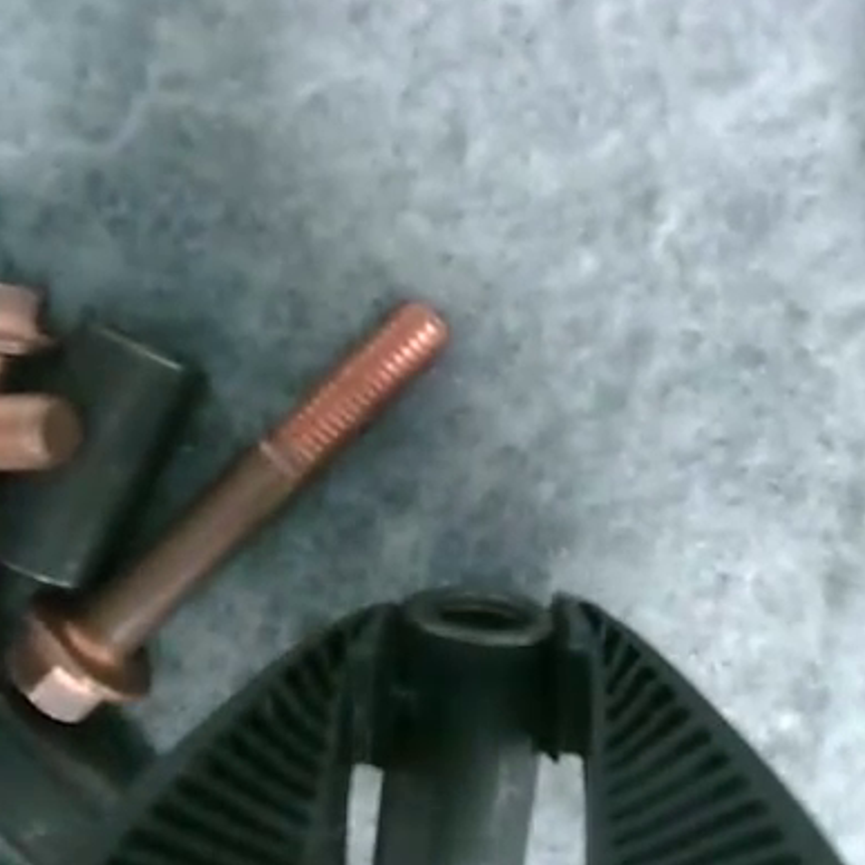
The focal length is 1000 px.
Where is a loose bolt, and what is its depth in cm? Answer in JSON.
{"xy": [233, 497], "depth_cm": 13.4}
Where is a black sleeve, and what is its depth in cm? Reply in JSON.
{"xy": [457, 765], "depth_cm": 11.2}
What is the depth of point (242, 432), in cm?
14.2
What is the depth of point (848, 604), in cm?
13.5
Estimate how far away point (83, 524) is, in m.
0.13
